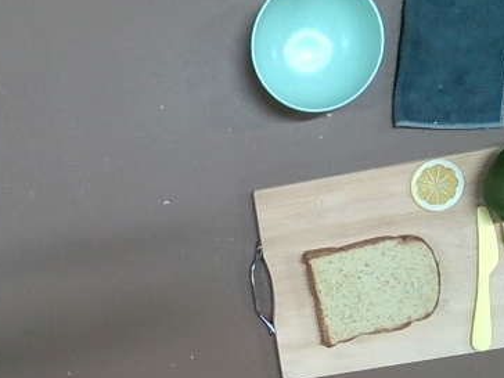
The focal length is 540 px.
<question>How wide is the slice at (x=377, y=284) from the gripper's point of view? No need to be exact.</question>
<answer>About 144 mm</answer>
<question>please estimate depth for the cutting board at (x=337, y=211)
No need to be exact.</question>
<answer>About 609 mm</answer>
